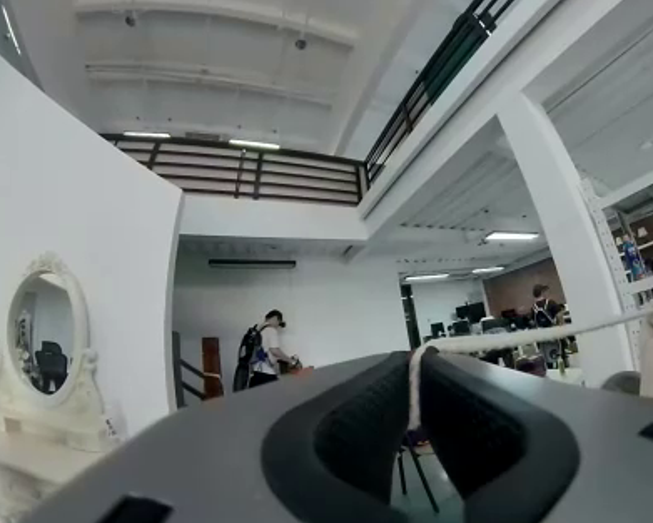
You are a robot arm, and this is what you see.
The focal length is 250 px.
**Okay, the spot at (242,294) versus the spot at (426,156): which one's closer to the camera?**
spot at (426,156)

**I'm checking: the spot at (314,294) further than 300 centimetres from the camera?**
Yes

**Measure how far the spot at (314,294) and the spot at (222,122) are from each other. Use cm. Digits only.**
471

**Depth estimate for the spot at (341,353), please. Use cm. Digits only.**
389

